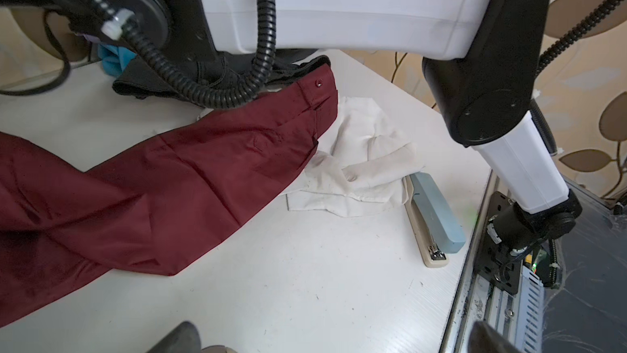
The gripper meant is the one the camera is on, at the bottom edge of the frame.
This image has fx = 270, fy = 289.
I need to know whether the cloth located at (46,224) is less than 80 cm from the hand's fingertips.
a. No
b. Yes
b
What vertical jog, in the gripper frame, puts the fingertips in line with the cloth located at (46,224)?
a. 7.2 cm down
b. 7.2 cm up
a
